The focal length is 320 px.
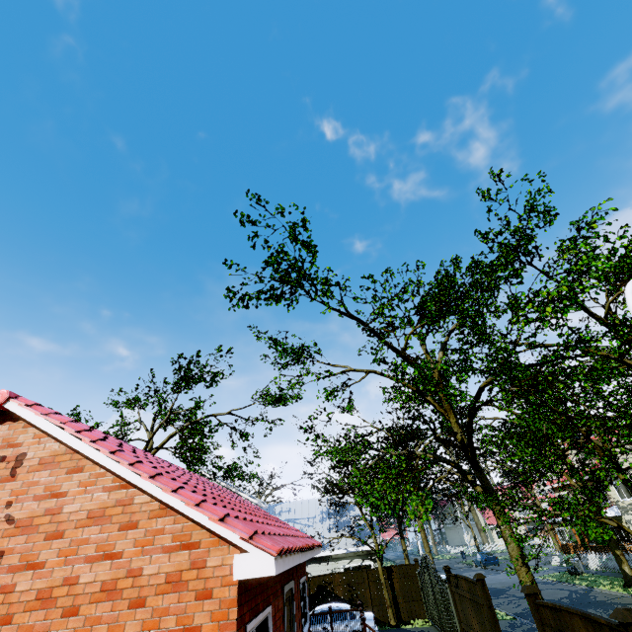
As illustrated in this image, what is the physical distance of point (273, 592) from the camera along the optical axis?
6805 millimetres

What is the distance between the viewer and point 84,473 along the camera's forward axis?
5824mm

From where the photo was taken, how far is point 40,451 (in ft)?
20.1

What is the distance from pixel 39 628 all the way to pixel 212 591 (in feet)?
8.38

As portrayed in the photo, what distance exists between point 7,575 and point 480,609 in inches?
475

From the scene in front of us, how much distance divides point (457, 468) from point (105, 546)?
13.4m

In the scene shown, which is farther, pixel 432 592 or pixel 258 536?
pixel 432 592

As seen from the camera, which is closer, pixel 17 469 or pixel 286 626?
pixel 17 469

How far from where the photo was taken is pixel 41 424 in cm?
613

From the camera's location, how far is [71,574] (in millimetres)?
4965

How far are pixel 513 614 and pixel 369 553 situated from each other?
7713mm

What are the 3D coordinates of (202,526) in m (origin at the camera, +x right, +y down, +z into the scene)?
(-1.86, 3.47, 5.20)

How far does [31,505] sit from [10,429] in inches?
70.5

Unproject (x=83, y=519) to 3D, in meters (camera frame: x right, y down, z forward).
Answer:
(-3.97, 3.48, 5.39)

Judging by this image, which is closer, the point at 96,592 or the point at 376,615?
the point at 96,592

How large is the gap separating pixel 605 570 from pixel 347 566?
2093 centimetres

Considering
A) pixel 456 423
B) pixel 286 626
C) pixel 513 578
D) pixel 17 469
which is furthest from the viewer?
pixel 513 578

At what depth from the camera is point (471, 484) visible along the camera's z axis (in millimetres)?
13344

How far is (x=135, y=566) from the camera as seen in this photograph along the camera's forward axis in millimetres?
4961

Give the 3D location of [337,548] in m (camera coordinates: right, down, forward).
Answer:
(1.33, 14.58, 19.81)

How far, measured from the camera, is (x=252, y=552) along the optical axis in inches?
185

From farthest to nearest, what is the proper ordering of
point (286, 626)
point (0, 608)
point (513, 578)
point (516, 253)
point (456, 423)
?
point (513, 578) → point (456, 423) → point (516, 253) → point (286, 626) → point (0, 608)

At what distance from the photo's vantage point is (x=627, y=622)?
14.5ft
